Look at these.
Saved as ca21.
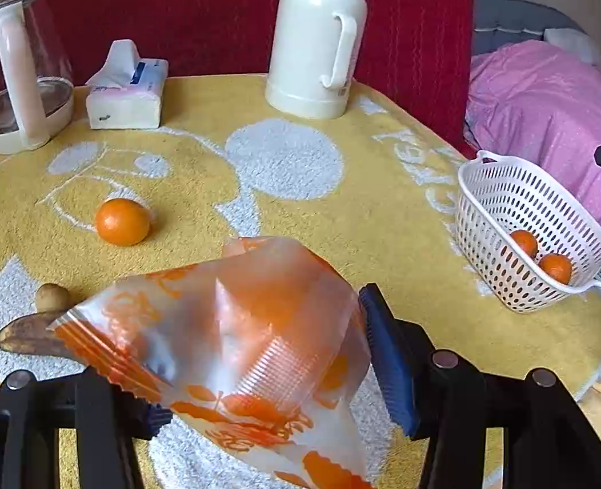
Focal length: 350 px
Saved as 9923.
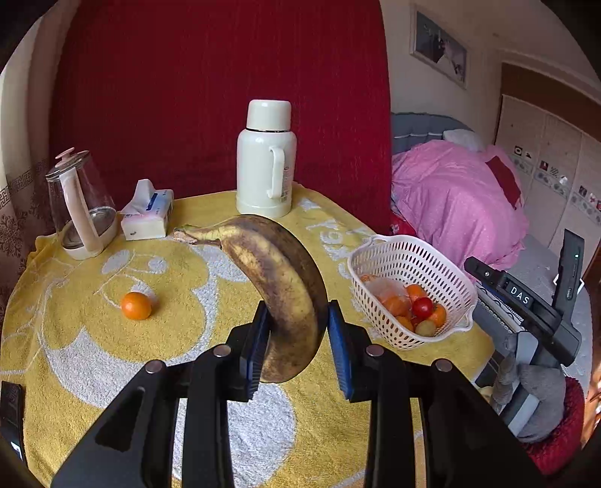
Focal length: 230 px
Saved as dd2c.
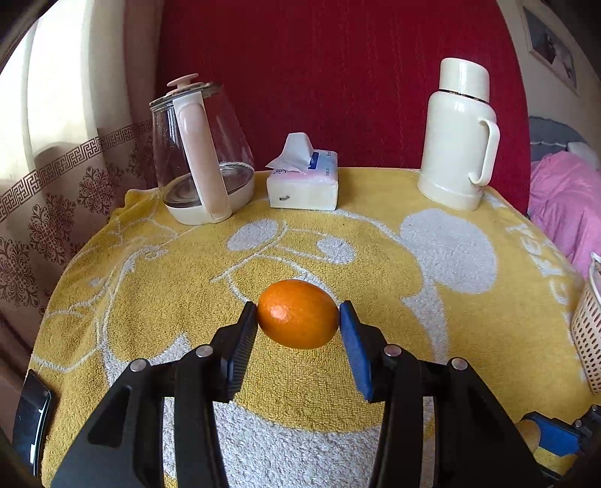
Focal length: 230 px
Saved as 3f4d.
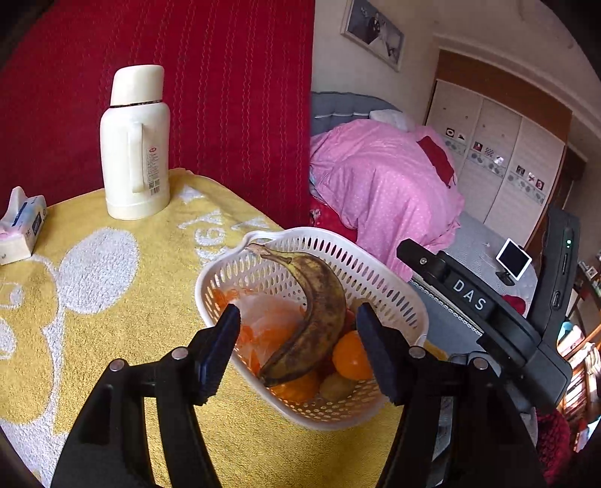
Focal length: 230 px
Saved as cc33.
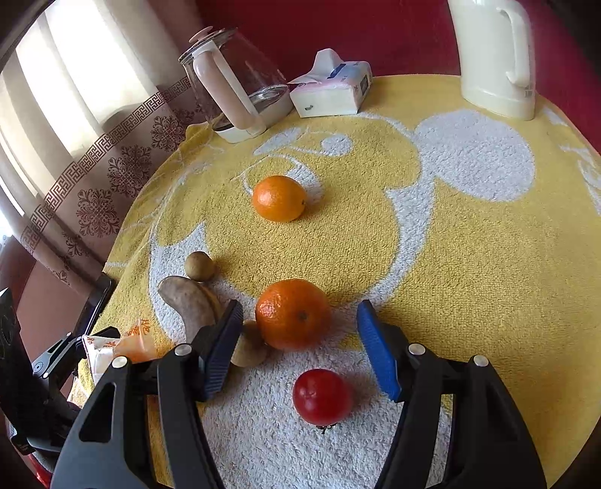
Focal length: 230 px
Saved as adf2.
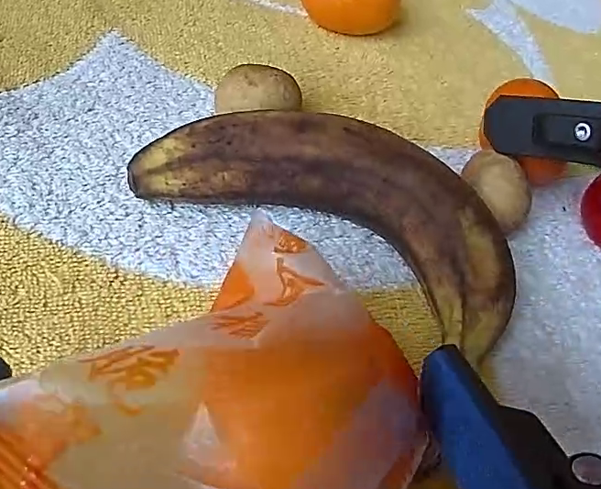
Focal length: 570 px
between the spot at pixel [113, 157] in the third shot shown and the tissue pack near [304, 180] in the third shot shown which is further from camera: The spot at pixel [113, 157] in the third shot shown
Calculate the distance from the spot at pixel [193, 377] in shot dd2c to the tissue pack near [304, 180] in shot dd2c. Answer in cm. About 26.0 centimeters
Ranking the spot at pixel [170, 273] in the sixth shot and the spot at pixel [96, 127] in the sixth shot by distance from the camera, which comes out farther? The spot at pixel [96, 127] in the sixth shot
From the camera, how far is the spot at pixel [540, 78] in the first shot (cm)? About 108.5 centimeters
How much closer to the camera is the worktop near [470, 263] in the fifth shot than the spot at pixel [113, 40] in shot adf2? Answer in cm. 9.5 centimeters
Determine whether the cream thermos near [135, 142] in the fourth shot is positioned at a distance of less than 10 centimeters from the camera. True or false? False
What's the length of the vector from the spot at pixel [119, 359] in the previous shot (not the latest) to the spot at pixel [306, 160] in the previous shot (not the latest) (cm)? About 21.8 centimeters
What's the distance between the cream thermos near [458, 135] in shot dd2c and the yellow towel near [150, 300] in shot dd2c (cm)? About 43.4 centimeters
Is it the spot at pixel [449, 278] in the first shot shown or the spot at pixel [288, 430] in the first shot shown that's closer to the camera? The spot at pixel [288, 430] in the first shot shown
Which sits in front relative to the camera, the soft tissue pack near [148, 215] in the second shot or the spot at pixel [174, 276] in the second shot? The spot at pixel [174, 276] in the second shot
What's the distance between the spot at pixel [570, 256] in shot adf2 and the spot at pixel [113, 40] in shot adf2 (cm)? About 19.4 centimeters
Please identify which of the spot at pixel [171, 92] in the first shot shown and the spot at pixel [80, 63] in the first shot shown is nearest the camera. The spot at pixel [171, 92] in the first shot shown
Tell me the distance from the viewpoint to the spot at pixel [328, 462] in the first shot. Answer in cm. About 7.1 centimeters
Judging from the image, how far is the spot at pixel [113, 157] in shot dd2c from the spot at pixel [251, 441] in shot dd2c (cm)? About 79.8 centimeters
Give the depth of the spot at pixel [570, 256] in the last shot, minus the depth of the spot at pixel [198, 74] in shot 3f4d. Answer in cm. -45.3 centimeters
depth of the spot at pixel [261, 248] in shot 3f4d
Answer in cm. About 19.9 centimeters
